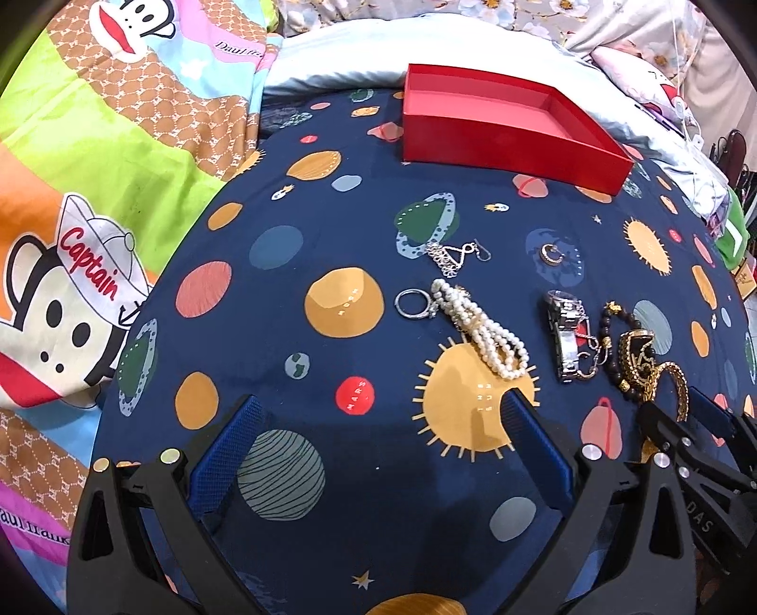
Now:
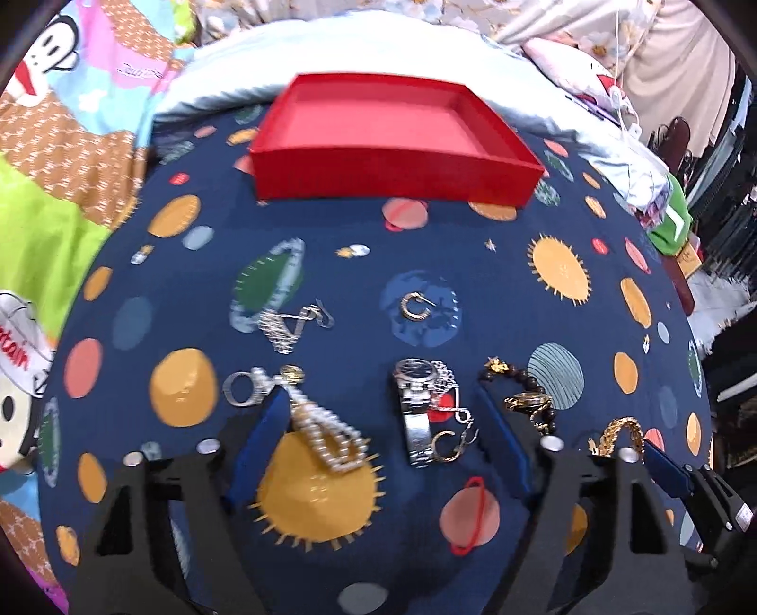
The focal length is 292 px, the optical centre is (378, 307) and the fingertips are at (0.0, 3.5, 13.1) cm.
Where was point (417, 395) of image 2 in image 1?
[569, 312]
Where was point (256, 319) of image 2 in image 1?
[422, 248]
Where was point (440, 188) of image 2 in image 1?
[553, 170]
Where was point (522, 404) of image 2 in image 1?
[636, 335]
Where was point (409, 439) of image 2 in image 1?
[560, 354]
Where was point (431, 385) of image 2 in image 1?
[577, 308]
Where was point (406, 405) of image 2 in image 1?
[562, 320]
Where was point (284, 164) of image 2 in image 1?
[430, 129]
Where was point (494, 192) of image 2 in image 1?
[594, 179]
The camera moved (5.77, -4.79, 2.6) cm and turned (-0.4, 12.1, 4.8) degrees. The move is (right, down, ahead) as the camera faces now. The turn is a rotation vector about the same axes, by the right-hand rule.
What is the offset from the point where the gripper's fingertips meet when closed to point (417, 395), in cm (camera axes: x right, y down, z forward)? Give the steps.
In image 1: (569, 312)
Lens distortion: large, but it mostly cancels out here
Without the rotation = (569, 312) rotated by (0.4, -12.1, -4.8) degrees = (490, 298)
Disparity in y = 298 - 395 = -97 px
Pixels from centre = 298 - 307 = -9 px
Depth = (focal length * move down - pixels from centre * move ahead) / disparity = (292 * (-4.79) - (-9) * 2.6) / (-97) = (-1398.68 - (-23.4)) / (-97) = -1375.28 / (-97) = 14.2 cm
Right of the camera = (x - centre x) * depth / focal length = (417 - 378) * 14.2 / 292 = 1.9 cm
Down from the camera = (y - centre y) * depth / focal length = (395 - 307) * 14.2 / 292 = 4.3 cm
From the fingertips = (right, down, depth) - fingertips = (1.9, 4.3, 14.2) - (0.0, 3.5, 13.1) = (1.9, 0.8, 1.1) cm
Between the fingers? maybe
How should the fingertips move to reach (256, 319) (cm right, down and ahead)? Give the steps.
In image 1: (422, 248)
Lens distortion: too large to triangulate
Depth: about 16.3 cm
Right of the camera: about -7.3 cm
Down from the camera: about 0.7 cm
From the fingertips = (right, down, depth) - fingertips = (-7.3, 0.7, 16.3) - (0.0, 3.5, 13.1) = (-7.3, -2.8, 3.2) cm
Between the fingers? no
